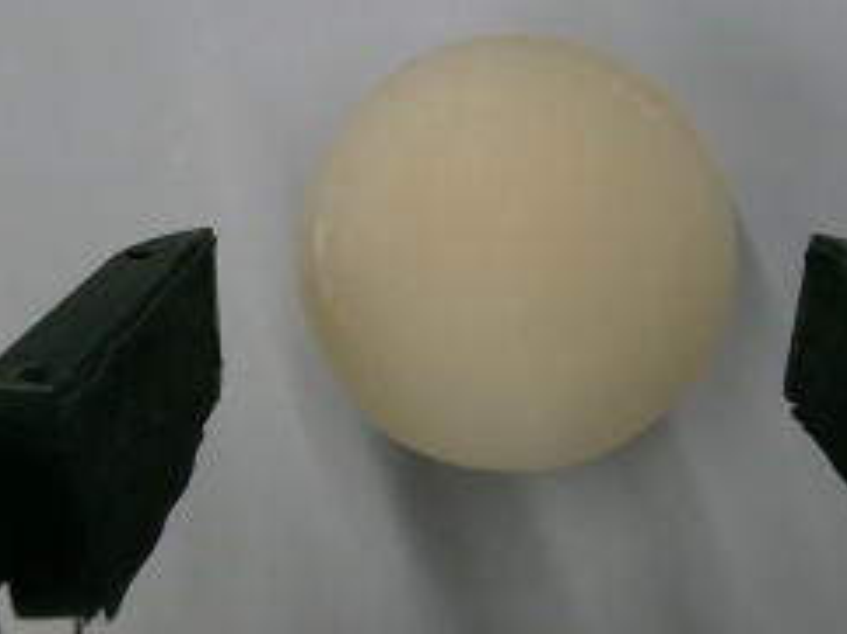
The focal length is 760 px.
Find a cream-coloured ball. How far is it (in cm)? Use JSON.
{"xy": [516, 239], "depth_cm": 10.6}
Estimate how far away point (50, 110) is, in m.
0.155
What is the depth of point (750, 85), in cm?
14.7
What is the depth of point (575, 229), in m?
0.106
